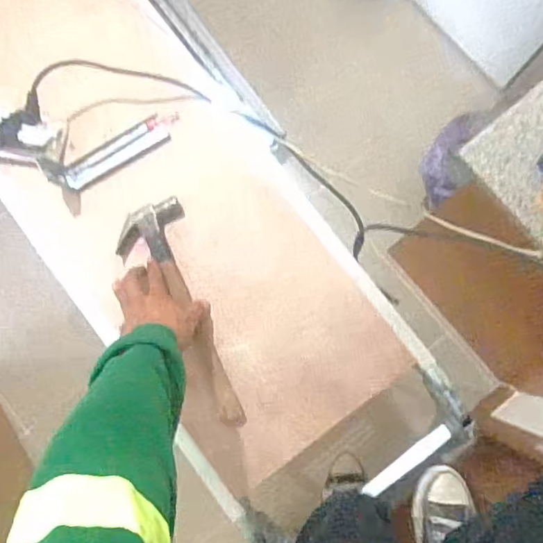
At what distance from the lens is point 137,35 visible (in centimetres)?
78.7

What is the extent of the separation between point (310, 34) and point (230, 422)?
1549 millimetres

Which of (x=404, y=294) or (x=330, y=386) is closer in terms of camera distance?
(x=330, y=386)

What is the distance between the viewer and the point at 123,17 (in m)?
0.781

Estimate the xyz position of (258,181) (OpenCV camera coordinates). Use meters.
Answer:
(-0.018, -0.127, 0.762)

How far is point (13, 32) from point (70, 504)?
726 millimetres

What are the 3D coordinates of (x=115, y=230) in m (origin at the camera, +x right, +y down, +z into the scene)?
(-0.224, -0.059, 0.776)

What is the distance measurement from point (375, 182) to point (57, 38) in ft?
4.689

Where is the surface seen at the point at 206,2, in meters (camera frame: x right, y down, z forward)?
(-0.219, -0.906, 1.822)

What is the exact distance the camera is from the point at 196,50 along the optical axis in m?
1.605

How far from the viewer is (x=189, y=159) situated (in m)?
0.763

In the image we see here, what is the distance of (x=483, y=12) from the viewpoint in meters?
1.599

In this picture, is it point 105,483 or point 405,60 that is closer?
point 105,483

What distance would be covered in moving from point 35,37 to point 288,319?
552 millimetres

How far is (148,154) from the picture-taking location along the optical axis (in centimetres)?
76.7

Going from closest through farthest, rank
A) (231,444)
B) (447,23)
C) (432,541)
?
(231,444) → (432,541) → (447,23)

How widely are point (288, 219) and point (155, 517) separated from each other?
0.496m

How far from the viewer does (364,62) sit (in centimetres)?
188.4

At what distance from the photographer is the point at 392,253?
5.411 feet

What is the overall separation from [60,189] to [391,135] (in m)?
1.456

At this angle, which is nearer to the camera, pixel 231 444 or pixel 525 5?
pixel 231 444

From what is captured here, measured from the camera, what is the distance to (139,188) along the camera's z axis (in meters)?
0.770

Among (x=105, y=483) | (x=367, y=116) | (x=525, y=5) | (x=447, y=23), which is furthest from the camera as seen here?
(x=367, y=116)
